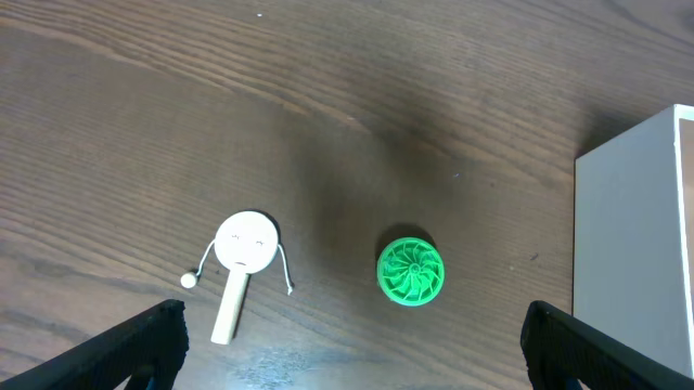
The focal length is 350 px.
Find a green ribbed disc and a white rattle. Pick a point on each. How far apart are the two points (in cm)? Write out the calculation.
Green ribbed disc: pixel (410, 271), depth ≈ 26.5 cm
White rattle: pixel (246, 244), depth ≈ 28.3 cm
Difference across the image ≈ 13.0 cm
Depth difference = 28.3 − 26.5 = 1.8 cm
Distance = √(difference across the image² + depth difference²) = √(13.0² + 1.8²) = 13.1 cm
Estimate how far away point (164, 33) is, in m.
0.347
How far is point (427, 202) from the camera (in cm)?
31.1
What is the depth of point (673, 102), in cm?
35.4
